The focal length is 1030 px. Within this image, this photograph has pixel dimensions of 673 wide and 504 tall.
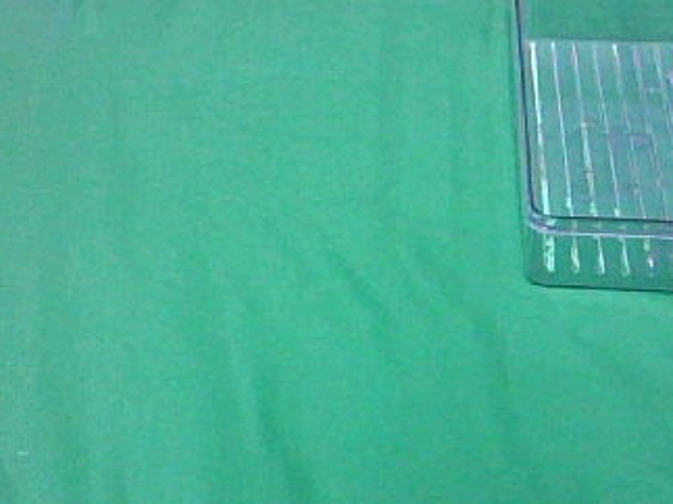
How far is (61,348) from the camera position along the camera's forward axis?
1.422 ft

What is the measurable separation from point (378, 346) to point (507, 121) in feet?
0.510

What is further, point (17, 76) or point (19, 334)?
point (17, 76)

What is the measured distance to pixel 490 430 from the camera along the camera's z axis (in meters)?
0.408

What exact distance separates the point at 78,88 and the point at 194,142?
0.248 ft

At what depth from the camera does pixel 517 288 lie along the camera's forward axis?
0.454 meters

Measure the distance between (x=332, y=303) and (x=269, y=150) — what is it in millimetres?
100

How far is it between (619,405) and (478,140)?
0.160 metres

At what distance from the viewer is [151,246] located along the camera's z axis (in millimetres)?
470

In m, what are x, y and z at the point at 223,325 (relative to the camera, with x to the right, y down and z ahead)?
(-0.048, 0.032, 0.441)

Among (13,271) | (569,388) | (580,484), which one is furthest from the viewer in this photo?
(13,271)

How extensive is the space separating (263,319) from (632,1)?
0.888ft

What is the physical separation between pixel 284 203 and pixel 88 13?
0.185 m

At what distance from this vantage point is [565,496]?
1.277 feet

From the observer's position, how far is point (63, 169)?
0.502 meters

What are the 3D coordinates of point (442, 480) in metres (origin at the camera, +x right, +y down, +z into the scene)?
(0.041, 0.087, 0.394)

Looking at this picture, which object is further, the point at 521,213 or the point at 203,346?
the point at 521,213

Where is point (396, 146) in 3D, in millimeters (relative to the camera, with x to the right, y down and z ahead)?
(30, -53, 512)

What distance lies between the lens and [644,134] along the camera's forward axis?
0.517m

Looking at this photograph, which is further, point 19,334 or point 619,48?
point 619,48

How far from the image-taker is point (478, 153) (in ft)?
1.668

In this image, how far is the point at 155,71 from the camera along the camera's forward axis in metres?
0.549

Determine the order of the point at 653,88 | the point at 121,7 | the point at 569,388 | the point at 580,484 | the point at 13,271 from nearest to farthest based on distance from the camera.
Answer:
the point at 580,484 → the point at 569,388 → the point at 13,271 → the point at 653,88 → the point at 121,7
